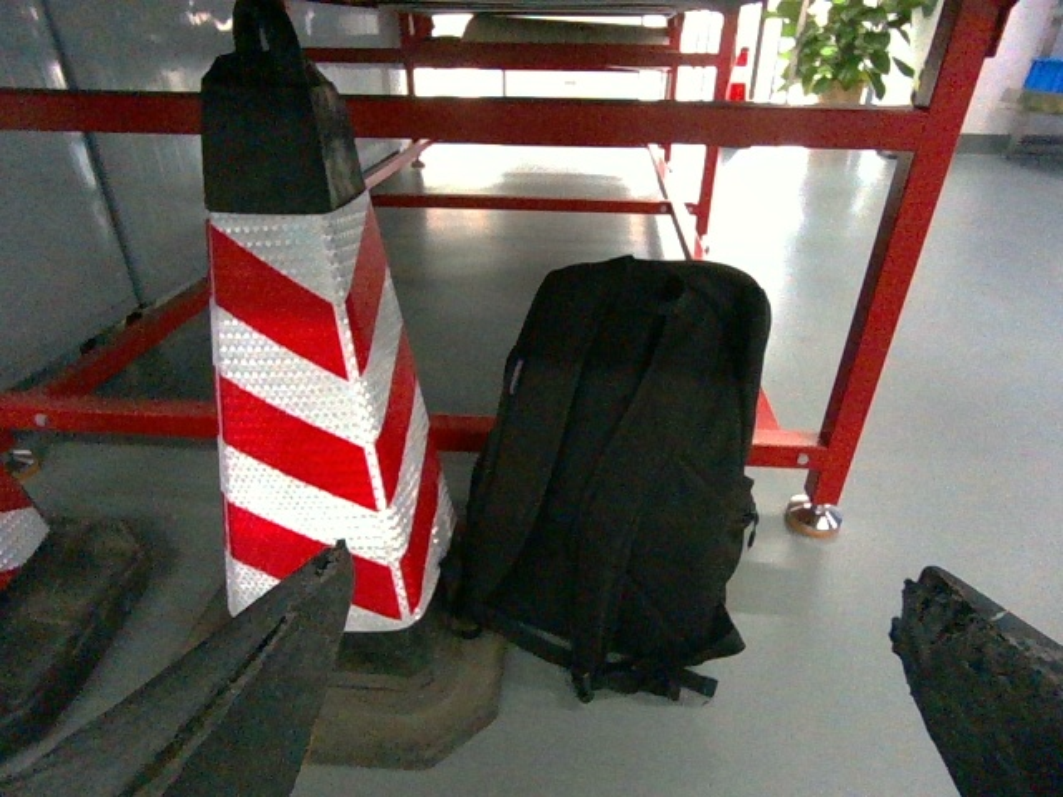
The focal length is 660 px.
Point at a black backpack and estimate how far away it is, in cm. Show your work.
Position in the image: (615, 464)
Opposite edges: (586, 700), (632, 257)
Size in the image = sqrt((632 - 586)^2 + (700 - 257)^2) = 445 px
Real size: about 47.3 cm
Distance = focal length * real size / size in the image = 660 * 47.3 / 445 = 70.2 cm
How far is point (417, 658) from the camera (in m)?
0.707
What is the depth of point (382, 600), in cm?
66.7
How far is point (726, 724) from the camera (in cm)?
70.7
